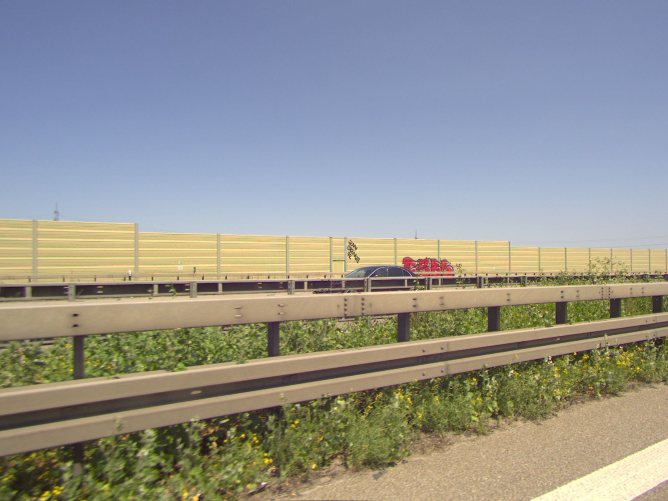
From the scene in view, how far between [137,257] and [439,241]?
25.2 metres

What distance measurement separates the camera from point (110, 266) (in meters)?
24.1

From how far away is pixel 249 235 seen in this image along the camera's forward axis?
1121 inches

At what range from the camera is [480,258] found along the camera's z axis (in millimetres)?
40552

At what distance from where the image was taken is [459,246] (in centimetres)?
3910

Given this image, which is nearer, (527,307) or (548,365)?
(548,365)

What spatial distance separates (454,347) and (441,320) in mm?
1615

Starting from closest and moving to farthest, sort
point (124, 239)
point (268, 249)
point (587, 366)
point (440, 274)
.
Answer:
point (587, 366) < point (440, 274) < point (124, 239) < point (268, 249)

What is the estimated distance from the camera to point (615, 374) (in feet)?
15.4

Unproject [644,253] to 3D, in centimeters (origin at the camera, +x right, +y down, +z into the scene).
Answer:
(4356, 42, 5795)

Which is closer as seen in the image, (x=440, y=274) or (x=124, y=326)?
(x=124, y=326)

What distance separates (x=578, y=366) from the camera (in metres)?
4.57

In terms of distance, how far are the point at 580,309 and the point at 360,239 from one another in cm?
2651

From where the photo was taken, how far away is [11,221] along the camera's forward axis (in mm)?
21680

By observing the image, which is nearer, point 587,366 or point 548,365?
point 548,365

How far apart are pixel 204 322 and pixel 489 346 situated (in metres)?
2.79

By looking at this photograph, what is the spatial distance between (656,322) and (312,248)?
2577 cm

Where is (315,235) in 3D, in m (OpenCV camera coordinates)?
(-1.38, -1.11, 31.17)

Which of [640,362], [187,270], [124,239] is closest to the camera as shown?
[640,362]

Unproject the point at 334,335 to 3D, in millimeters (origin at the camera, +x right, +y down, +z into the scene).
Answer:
(2, 829, 4197)

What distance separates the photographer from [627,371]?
16.0ft

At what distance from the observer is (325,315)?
10.8 feet

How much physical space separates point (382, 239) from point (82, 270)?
21.5 meters
